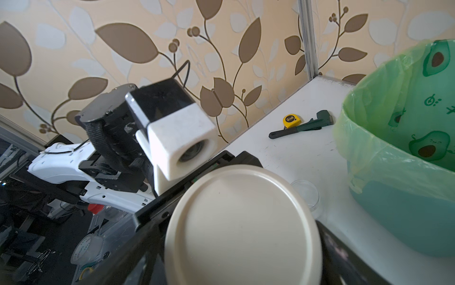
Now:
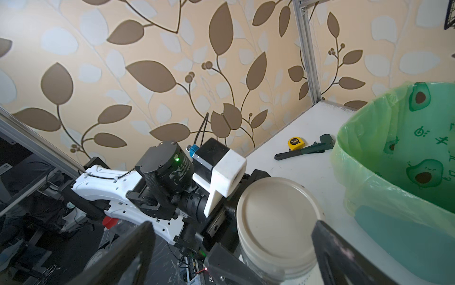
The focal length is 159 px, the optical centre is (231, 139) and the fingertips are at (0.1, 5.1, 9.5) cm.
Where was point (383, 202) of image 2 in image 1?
[397, 177]
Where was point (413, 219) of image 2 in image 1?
[432, 194]
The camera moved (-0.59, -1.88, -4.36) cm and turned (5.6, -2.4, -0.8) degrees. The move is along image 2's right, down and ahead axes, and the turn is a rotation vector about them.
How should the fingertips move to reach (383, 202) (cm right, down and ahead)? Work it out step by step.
In image 1: (397, 177)
Lens distortion: small
With the camera's turn undone = (397, 177) rotated by (-5.6, 2.4, 0.8) degrees = (416, 199)
Parallax in x = 416 - 383 = 33 px
Pixels from centre = 416 - 231 = 185 px
Depth = (focal length × move right - pixels from centre × move ahead) / parallax = (159 × (-0.59) - 185 × (-4.36)) / 33 = (-93.81 - (-806.6)) / 33 = 712.79 / 33 = 21.6 cm
Right of the camera ≈ 20.7 cm
Down from the camera ≈ 8.0 cm
From the fingertips = (right, down, depth) - fingertips = (20.7, 8.0, 21.6) - (0.1, 5.1, 9.5) = (20.6, 2.9, 12.1) cm
Would closing now pinch that exact spot? no
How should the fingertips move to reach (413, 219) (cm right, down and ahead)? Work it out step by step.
In image 1: (432, 194)
Lens distortion: small
With the camera's turn undone = (432, 194) rotated by (-5.6, 2.4, 0.8) degrees = (459, 219)
Parallax in x = 459 - 413 = 46 px
Pixels from centre = 459 - 231 = 228 px
Depth = (focal length × move right - pixels from centre × move ahead) / parallax = (159 × (-0.59) - 228 × (-4.36)) / 46 = (-93.81 - (-994.08)) / 46 = 900.27 / 46 = 19.6 cm
Right of the camera ≈ 22.5 cm
Down from the camera ≈ 9.3 cm
From the fingertips = (right, down, depth) - fingertips = (22.5, 9.3, 19.6) - (0.1, 5.1, 9.5) = (22.4, 4.2, 10.1) cm
Would closing now pinch that exact spot? no
